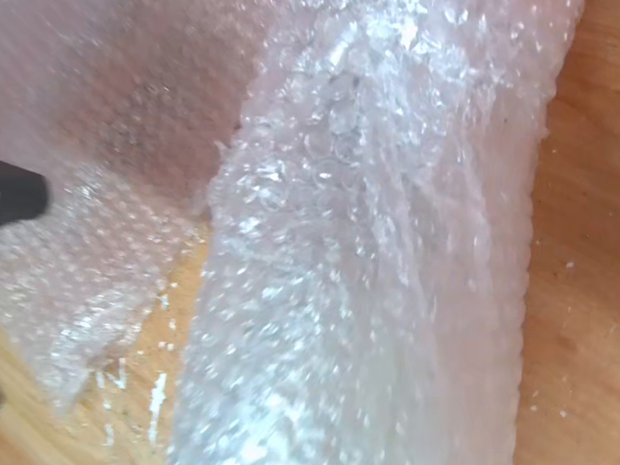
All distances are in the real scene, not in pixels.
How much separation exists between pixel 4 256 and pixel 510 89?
13.16 inches

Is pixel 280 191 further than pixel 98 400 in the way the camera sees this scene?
No

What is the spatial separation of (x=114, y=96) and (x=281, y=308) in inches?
9.21

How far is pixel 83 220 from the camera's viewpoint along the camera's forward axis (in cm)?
33.4

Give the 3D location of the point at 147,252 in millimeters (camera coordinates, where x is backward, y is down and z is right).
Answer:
(-310, 11, -89)

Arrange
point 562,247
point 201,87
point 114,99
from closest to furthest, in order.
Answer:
point 562,247 < point 201,87 < point 114,99

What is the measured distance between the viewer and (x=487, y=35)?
0.141m

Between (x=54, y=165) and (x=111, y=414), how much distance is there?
15.0 cm

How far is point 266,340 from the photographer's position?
15.9cm

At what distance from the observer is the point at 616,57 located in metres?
0.199

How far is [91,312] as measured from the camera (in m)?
0.317

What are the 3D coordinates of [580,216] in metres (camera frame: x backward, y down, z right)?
(-0.198, -0.007, 0.121)

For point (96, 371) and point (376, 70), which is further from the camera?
point (96, 371)

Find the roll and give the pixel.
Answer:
(368, 280)

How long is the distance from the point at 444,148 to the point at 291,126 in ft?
0.168

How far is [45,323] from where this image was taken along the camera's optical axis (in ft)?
1.095

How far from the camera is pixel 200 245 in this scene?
0.295m

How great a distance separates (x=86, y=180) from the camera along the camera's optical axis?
340 millimetres
